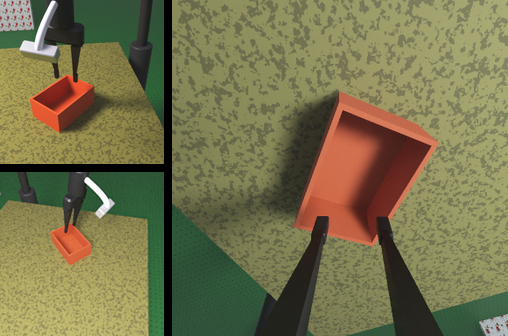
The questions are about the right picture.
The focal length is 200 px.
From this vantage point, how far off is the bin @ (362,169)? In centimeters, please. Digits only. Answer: 26.5
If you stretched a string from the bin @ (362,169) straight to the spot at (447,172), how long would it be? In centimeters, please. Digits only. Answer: 11.9
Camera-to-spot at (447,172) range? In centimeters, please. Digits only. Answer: 27.0
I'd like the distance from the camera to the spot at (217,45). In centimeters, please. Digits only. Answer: 20.4
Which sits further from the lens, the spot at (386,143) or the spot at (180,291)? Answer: spot at (180,291)
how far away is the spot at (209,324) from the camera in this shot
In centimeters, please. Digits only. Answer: 170.2
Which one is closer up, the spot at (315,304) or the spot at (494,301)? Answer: spot at (315,304)
